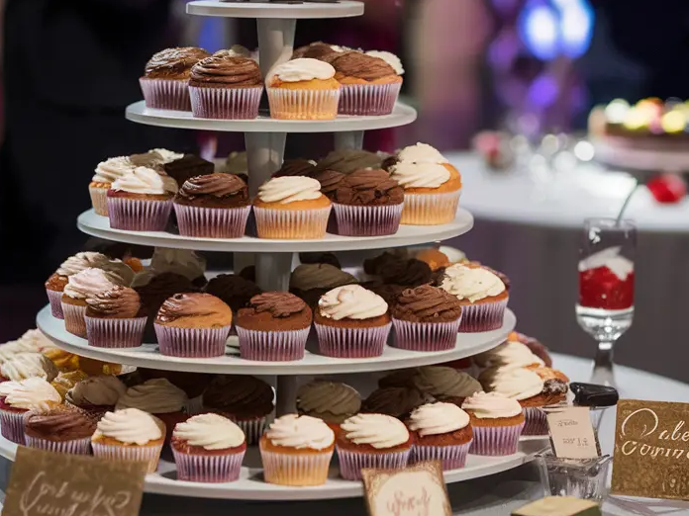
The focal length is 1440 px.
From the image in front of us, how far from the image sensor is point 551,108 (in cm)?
938

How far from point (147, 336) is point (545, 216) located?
200 centimetres

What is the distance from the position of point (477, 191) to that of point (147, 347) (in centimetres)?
266

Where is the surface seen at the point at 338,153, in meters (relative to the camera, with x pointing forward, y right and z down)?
(2.39, -0.01, -0.17)

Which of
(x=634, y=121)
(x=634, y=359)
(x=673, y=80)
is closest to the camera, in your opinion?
(x=634, y=359)

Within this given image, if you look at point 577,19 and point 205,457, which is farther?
point 577,19

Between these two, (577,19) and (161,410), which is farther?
(577,19)

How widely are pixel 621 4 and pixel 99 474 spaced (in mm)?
4339

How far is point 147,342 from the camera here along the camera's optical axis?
2.32 metres

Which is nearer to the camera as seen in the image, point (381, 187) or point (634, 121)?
point (381, 187)

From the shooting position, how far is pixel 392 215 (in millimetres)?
2202

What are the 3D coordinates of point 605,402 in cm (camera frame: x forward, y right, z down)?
(224, 40, 22)

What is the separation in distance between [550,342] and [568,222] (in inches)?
13.4

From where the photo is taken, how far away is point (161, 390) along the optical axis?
2146 mm

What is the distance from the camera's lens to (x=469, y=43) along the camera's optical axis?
9972 millimetres

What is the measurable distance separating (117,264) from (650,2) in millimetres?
3804

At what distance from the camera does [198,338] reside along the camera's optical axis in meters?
2.08

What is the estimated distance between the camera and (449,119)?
1028 centimetres

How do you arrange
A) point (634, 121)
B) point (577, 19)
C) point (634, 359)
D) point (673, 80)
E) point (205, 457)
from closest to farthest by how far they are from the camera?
point (205, 457) → point (634, 359) → point (634, 121) → point (673, 80) → point (577, 19)

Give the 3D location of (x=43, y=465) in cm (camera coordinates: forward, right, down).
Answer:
(190, -40, 27)

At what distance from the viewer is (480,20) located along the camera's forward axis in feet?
32.5

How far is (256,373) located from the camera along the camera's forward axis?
6.58 feet

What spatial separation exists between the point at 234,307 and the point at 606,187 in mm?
2691
